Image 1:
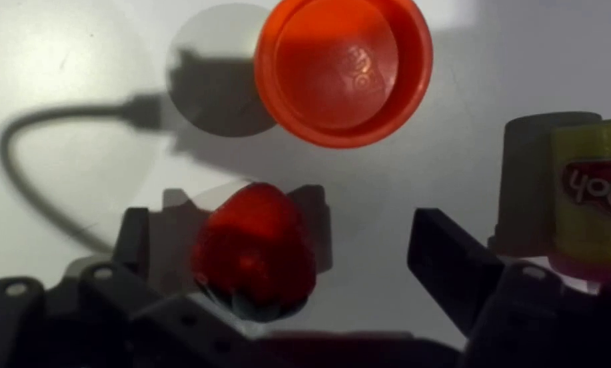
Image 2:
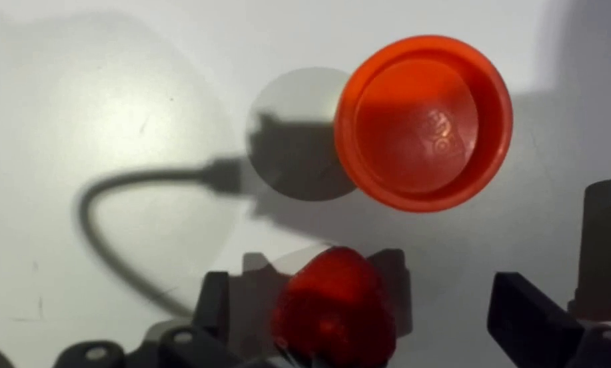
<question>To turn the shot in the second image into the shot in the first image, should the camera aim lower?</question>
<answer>yes</answer>
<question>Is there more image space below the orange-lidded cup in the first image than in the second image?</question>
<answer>yes</answer>
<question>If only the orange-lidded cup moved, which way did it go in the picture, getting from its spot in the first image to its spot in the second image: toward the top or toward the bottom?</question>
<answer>toward the bottom</answer>
